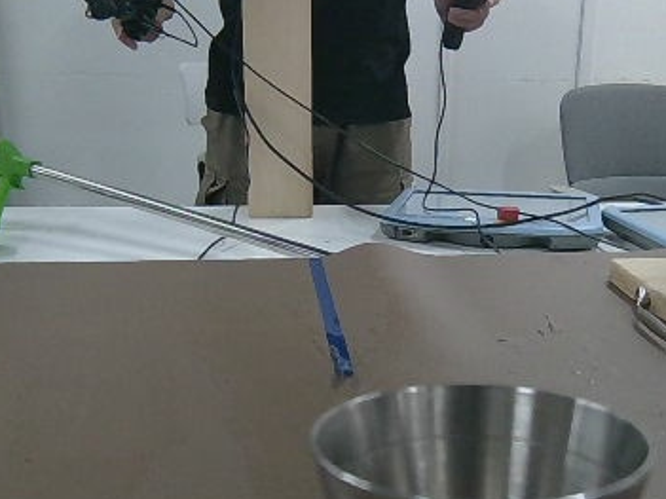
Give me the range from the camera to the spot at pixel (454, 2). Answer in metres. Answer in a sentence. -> Looking through the camera, the spot at pixel (454, 2) is about 1.45 m away.
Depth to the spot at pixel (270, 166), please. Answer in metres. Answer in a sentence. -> Seen from the camera, the spot at pixel (270, 166) lies at a depth of 1.28 m.
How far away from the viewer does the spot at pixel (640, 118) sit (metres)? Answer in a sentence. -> The scene depth at the spot at pixel (640, 118) is 2.34 m.
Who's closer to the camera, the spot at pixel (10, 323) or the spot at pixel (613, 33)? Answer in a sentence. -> Looking at the spot at pixel (10, 323) and the spot at pixel (613, 33), the camera sits closer to the spot at pixel (10, 323).
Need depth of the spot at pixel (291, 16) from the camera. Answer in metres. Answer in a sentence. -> The spot at pixel (291, 16) lies at roughly 1.25 m from the camera.
